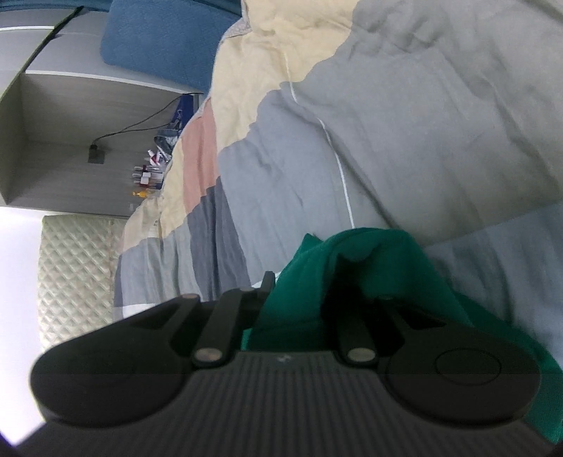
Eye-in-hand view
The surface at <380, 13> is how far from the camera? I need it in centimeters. ~11.7 cm
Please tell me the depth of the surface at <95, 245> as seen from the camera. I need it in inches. ~34.2 in
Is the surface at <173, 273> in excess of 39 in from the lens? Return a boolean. false
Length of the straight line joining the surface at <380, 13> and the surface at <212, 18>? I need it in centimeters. ~94.7 cm
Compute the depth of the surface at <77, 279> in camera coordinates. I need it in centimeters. ~76.3 cm
